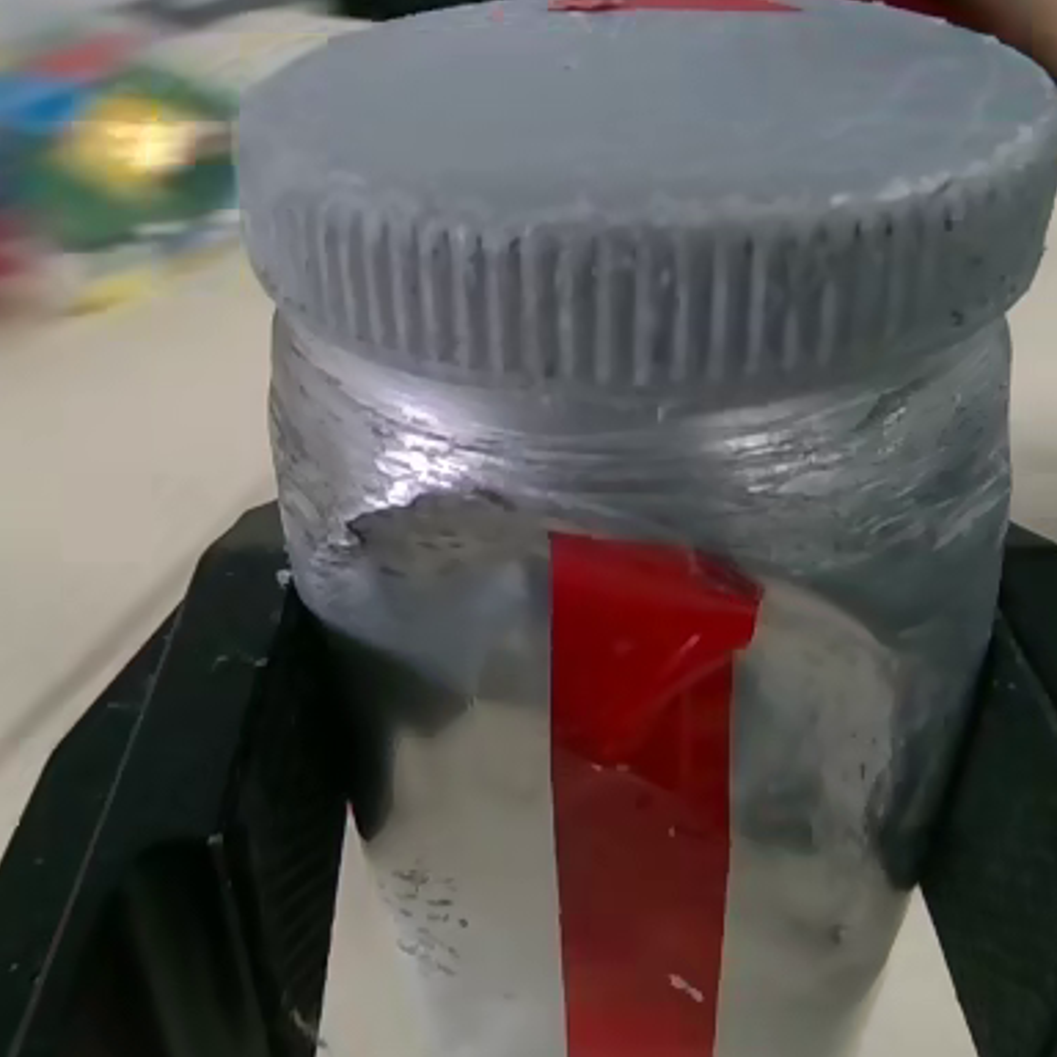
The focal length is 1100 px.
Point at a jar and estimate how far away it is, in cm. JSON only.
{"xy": [645, 816], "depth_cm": 6.6}
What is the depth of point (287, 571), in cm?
7.4
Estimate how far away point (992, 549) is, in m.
0.066
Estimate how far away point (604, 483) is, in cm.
5.7
